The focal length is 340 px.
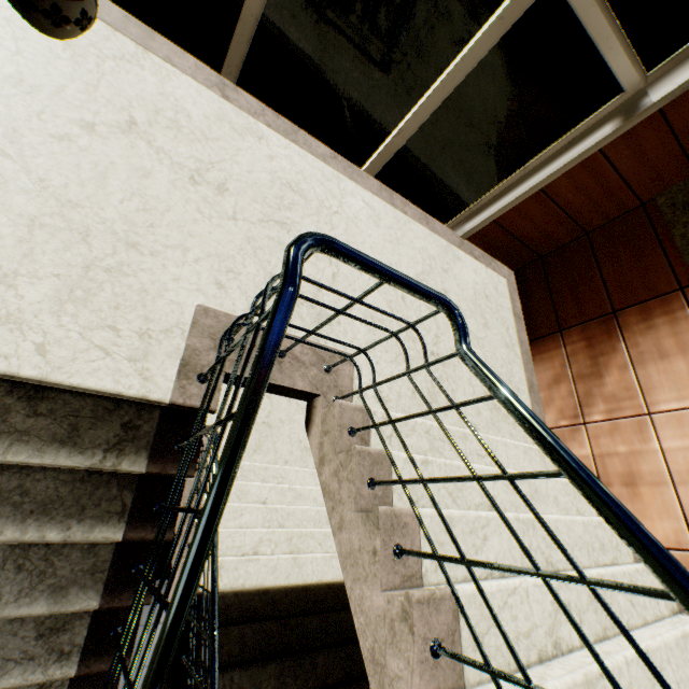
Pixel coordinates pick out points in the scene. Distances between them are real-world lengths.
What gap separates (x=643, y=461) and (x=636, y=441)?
157mm

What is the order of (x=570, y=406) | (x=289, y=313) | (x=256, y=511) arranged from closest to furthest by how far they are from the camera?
(x=289, y=313), (x=570, y=406), (x=256, y=511)

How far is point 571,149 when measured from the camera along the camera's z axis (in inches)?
118

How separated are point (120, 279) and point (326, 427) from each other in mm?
1291

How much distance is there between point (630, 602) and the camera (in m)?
2.02

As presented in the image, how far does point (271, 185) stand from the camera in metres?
2.45

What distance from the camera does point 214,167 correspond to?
2.21 metres

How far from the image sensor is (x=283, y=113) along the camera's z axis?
9.58ft

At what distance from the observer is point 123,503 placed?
5.43 feet

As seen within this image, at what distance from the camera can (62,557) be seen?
1.60 metres

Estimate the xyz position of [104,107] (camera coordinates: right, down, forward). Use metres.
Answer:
(-1.33, -1.31, 1.91)

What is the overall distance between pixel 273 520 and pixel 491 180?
4.77m

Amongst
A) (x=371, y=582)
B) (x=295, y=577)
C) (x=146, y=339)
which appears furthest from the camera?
(x=295, y=577)

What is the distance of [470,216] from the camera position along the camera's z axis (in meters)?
3.78

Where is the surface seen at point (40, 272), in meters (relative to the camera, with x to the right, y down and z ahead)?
(-1.30, -0.31, 1.48)

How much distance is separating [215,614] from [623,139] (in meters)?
5.07

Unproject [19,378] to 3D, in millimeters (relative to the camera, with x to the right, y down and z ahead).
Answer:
(-1252, 131, 1329)

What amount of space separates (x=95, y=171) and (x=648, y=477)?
436cm

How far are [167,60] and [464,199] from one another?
2.82 m

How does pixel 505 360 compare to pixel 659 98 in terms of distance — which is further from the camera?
pixel 505 360

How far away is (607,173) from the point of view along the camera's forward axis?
312 cm

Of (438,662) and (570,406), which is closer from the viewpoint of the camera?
(438,662)

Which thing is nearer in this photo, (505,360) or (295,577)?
(505,360)
